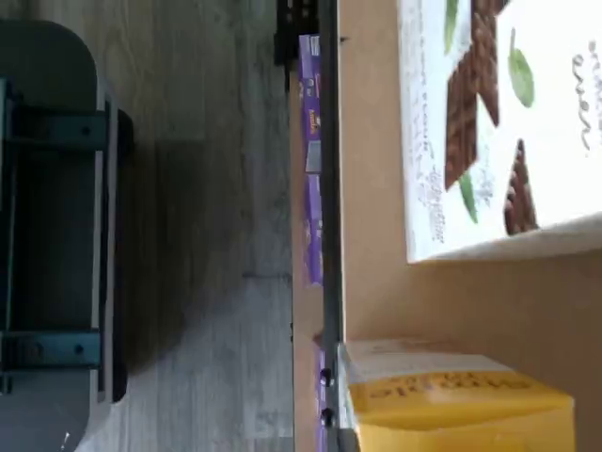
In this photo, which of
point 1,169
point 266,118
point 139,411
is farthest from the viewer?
point 266,118

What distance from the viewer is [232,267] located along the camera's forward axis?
0.997m

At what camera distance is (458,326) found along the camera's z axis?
10.14 inches

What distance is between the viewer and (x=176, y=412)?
37.95 inches

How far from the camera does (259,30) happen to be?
3.449ft

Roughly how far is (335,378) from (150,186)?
0.788 meters

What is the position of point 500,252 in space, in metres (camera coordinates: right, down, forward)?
(0.070, 0.006, 0.206)

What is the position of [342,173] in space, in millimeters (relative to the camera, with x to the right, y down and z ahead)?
(16, -29, 264)

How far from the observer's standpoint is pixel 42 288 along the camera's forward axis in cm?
64.4

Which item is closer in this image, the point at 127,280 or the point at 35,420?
the point at 35,420

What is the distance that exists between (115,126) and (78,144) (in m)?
0.098

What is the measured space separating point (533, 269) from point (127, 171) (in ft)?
2.839

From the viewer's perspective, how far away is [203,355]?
3.206 ft

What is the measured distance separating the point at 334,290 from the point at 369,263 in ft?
0.101

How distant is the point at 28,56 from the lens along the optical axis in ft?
2.184

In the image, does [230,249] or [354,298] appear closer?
[354,298]

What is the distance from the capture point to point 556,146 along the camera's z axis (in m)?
0.118

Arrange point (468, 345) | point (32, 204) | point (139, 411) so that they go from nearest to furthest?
point (468, 345)
point (32, 204)
point (139, 411)

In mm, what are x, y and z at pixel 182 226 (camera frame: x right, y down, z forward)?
(-224, -17, 1000)

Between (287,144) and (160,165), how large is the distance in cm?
23.0

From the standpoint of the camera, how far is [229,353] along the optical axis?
0.980 metres

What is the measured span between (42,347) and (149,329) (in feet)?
1.219

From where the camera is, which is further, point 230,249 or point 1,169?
point 230,249
